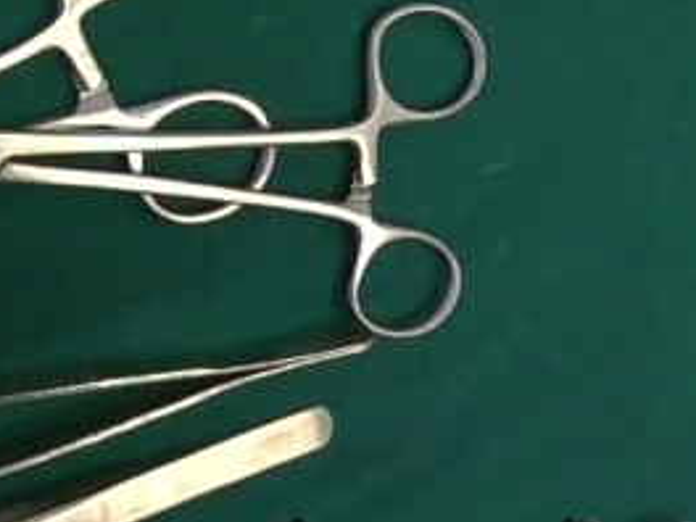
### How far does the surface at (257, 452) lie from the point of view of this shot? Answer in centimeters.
21.6 centimeters

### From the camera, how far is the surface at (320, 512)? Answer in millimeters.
229 millimeters

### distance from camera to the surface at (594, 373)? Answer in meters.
0.261 meters

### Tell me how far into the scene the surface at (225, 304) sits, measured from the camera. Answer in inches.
8.2 inches

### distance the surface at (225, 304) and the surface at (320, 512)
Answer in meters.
0.055 meters

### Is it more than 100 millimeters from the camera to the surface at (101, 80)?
Yep

